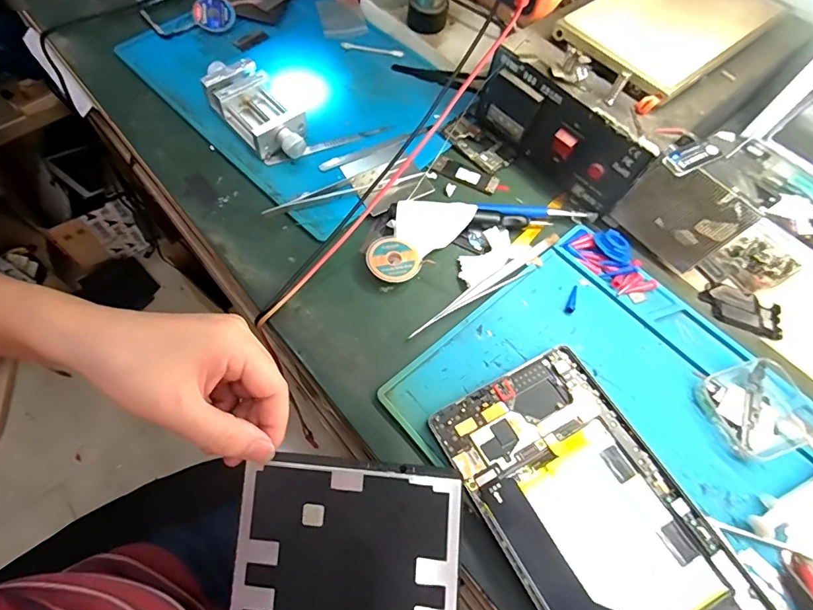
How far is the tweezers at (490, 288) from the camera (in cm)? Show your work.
Edge pixels: (410, 339), (556, 234)
Actual span across the view ~ 15.0 cm
Span in the image = sqrt((556 - 410)**2 + (339 - 234)**2) = 180 px
Focal length ~ 440 px
Distance from the camera = focal length * actual span / span in the image = 440 * 15.0 / 180 = 36.7 cm
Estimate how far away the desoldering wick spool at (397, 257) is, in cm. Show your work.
Edge pixels: (364, 259), (422, 259)
Actual span across the view ~ 4.9 cm
Span in the image = 422 - 364 = 58 px
Distance from the camera = focal length * actual span / span in the image = 440 * 4.9 / 58 = 37.2 cm
